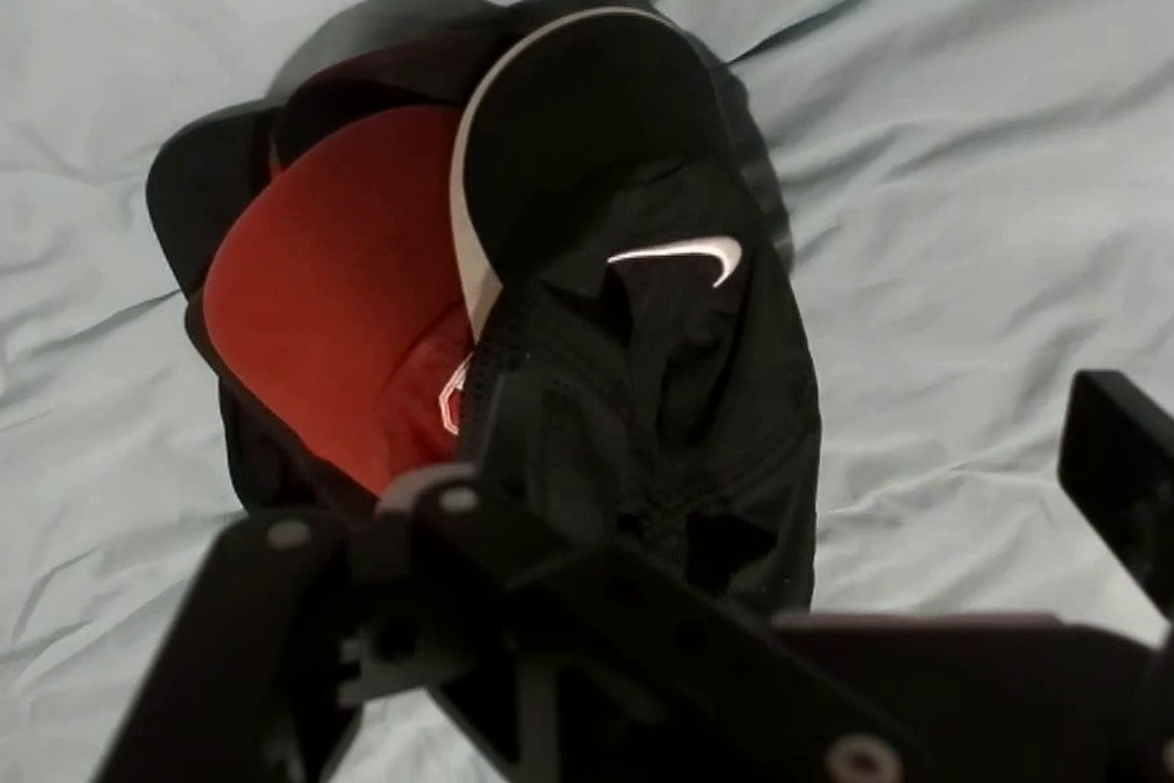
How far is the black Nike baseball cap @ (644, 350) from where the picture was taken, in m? 0.339 m
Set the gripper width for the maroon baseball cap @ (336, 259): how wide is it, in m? 0.094 m
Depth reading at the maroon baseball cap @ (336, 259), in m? 0.323 m
